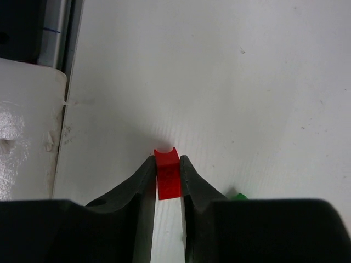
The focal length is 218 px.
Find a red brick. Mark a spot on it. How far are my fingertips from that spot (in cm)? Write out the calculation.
Where the fingertips would meet: pixel (169, 161), depth ≈ 14.9 cm
Red brick: pixel (168, 177), depth ≈ 14.0 cm
Ahead = object depth - fingertip depth = 14.0 - 14.9 = -0.9 cm
Right of the fingertips ≈ 0.0 cm
Down from the fingertips ≈ 1.0 cm
Total distance = √(ahead² + right² + down²) = √((-0.9)² + 0.0² + 1.0²) = 1.3 cm
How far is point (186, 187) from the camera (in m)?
0.092
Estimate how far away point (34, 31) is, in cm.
12.0
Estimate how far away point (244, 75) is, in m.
0.172
